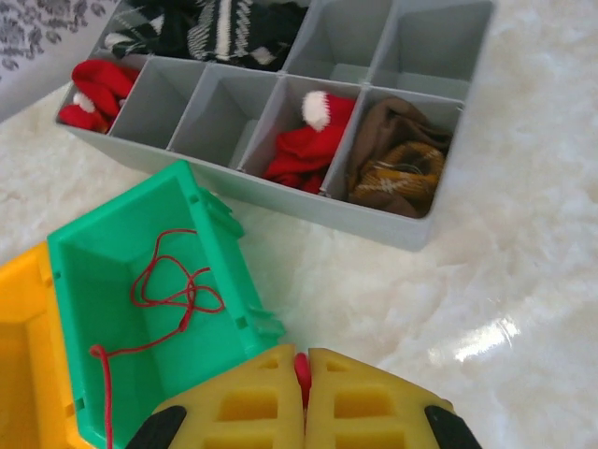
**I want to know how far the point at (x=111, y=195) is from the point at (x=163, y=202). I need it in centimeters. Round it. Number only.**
12

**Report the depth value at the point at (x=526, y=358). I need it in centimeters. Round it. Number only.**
23

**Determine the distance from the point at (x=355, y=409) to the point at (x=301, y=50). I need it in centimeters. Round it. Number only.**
25

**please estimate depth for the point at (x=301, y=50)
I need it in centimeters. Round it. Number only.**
26

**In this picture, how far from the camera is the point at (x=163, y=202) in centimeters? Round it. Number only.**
28

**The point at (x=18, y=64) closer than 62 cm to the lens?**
Yep.

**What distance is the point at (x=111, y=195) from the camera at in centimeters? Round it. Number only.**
37

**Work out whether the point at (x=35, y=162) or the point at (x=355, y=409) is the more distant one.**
point at (x=35, y=162)

